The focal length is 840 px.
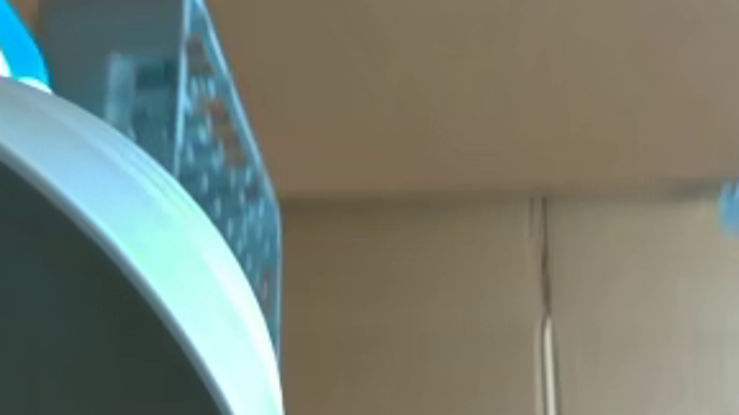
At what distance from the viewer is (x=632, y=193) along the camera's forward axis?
1.263 meters

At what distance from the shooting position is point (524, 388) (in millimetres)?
1180

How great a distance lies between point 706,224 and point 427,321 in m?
0.427

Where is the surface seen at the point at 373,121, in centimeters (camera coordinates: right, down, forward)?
(0.2, -10.5, 104.4)

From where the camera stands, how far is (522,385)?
1.181m

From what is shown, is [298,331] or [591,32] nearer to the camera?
[591,32]

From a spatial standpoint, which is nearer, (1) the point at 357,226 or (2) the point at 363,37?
(2) the point at 363,37

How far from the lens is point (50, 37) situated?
1.805 ft

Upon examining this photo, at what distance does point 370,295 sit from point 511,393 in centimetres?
24.3

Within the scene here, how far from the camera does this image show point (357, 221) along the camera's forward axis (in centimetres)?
128.1

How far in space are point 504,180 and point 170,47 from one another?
74.0 cm

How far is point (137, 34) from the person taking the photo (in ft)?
1.812

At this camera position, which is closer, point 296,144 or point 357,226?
point 296,144

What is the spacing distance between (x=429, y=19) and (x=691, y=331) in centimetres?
63.6

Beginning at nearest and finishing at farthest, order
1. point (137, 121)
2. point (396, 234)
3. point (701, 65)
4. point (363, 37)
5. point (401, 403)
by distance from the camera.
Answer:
point (137, 121) → point (363, 37) → point (701, 65) → point (401, 403) → point (396, 234)

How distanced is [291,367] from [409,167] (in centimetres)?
33.2

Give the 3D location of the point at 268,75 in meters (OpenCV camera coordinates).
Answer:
(-0.116, -0.148, 0.942)

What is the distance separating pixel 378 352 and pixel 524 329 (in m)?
0.211

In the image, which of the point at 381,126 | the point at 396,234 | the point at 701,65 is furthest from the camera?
the point at 396,234

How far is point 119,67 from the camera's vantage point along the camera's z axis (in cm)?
54.3

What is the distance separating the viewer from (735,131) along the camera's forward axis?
108.9cm

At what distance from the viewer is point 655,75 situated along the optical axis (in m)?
0.958

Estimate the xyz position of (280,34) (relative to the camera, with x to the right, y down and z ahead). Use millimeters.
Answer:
(-94, -178, 868)
